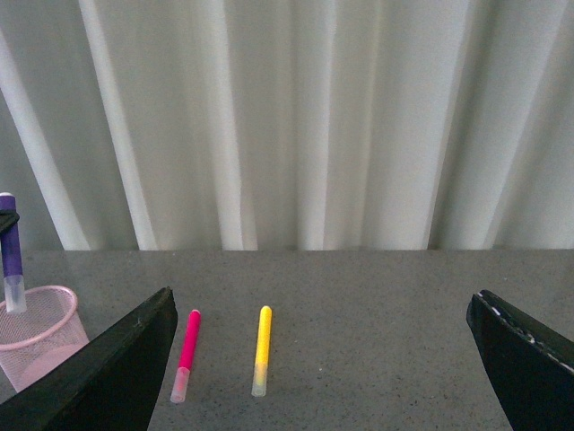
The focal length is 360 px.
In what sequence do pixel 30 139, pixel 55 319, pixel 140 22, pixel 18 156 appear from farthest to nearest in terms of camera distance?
pixel 18 156
pixel 30 139
pixel 140 22
pixel 55 319

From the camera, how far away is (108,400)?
70 millimetres

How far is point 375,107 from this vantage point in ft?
1.87

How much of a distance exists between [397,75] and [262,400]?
1.575 feet

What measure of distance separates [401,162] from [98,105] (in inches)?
19.81

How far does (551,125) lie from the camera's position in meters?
0.56

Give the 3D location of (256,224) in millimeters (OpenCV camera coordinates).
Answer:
(-56, 9, 655)

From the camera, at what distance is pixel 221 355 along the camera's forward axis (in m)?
0.44

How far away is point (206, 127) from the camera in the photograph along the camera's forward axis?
0.57 meters

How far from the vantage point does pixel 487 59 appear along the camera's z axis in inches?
20.59

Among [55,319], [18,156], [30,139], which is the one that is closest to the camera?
[55,319]

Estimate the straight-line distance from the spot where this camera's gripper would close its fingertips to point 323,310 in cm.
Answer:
42.7

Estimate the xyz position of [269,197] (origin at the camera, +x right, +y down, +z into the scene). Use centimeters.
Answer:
(-3.2, -3.9, 64.3)

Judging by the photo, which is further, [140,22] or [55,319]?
[140,22]

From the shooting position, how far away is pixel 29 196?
0.65 meters

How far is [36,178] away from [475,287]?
2.385 ft

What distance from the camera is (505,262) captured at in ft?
1.99

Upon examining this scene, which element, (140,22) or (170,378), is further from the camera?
(140,22)

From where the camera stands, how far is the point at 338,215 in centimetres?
64.1

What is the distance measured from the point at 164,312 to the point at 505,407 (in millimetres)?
87

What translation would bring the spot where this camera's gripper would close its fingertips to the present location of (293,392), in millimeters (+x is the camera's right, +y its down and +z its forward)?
(-1, 170, 296)

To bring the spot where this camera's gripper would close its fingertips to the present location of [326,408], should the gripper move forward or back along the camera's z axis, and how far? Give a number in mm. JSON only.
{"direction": "forward", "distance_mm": 280}

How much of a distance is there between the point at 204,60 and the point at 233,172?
0.558 feet

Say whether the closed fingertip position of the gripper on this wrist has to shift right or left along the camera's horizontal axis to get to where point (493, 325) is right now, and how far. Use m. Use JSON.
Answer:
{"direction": "right", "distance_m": 0.043}

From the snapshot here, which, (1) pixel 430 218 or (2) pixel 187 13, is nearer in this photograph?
(2) pixel 187 13

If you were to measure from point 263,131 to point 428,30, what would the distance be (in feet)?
0.91

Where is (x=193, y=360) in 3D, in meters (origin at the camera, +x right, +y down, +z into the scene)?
(-0.116, 0.173, 0.437)
